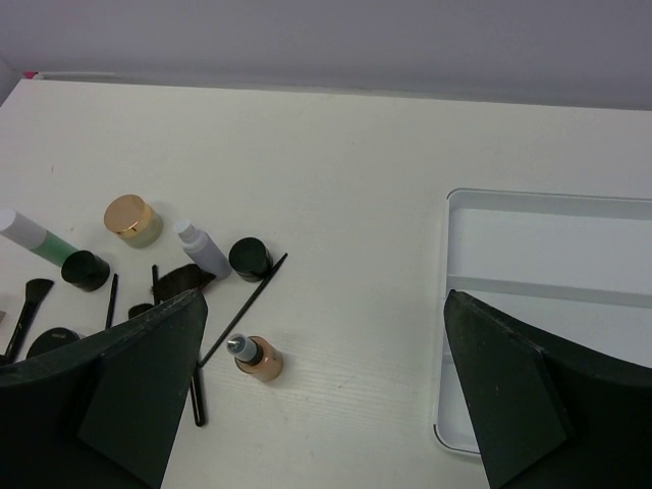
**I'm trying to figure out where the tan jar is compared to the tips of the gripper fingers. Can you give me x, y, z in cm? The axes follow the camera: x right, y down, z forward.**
(-23.7, -5.1, 34.4)

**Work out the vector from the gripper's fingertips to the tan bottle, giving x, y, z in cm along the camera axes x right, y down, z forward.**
(-6.1, 8.7, 22.2)

